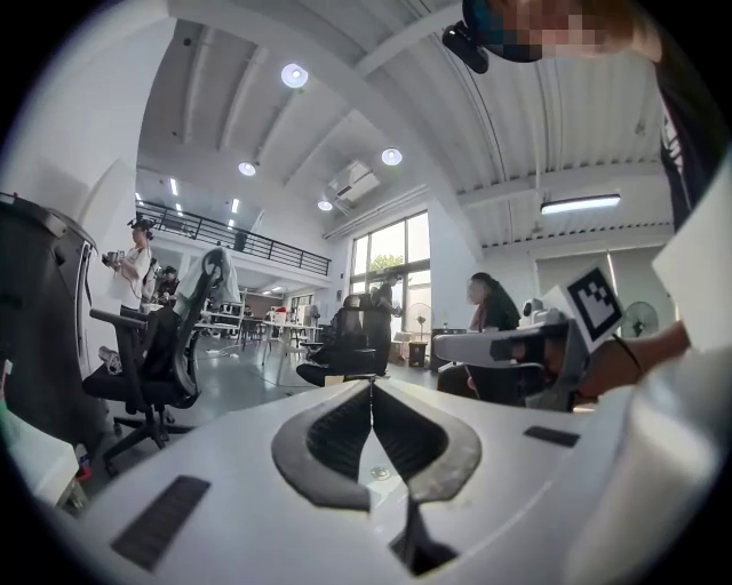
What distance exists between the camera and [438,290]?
159.94 inches

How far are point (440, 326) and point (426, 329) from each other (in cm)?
45.7

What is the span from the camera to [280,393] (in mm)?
1607

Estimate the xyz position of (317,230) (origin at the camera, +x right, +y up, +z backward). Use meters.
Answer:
(-2.104, 2.602, -6.816)

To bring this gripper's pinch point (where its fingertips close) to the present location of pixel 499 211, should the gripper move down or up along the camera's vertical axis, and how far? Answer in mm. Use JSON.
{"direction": "up", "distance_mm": 1352}

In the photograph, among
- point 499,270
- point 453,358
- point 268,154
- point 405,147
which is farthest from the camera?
point 268,154

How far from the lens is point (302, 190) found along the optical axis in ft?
18.829

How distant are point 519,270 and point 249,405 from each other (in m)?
4.836

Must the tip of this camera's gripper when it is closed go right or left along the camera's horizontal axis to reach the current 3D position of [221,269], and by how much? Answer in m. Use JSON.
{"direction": "left", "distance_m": 0.870}

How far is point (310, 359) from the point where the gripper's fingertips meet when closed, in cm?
145.0

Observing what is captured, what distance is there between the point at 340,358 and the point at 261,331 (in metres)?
4.426

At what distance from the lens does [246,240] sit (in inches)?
192.79

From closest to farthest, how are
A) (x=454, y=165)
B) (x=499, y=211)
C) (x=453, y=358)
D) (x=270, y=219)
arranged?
1. (x=453, y=358)
2. (x=454, y=165)
3. (x=499, y=211)
4. (x=270, y=219)

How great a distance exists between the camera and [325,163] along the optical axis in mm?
4712

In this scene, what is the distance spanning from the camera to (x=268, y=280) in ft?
19.667

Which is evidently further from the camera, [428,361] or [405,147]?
[428,361]

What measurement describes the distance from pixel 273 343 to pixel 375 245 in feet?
15.089

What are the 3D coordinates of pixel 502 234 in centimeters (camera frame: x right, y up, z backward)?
(267.9, 114.3, -281.1)

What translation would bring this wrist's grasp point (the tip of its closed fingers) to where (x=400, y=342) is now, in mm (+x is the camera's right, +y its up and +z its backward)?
(837, -1225, -4130)

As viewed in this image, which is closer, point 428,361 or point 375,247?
point 428,361

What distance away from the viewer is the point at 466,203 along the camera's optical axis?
77.09 inches

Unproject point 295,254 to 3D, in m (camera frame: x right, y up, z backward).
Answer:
(-2.654, 1.404, -5.993)

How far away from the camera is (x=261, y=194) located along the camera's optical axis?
16.932ft

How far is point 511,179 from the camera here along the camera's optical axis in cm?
154.8

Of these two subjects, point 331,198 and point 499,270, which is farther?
point 331,198

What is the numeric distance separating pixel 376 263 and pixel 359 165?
3087 millimetres

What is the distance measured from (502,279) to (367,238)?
4527 mm
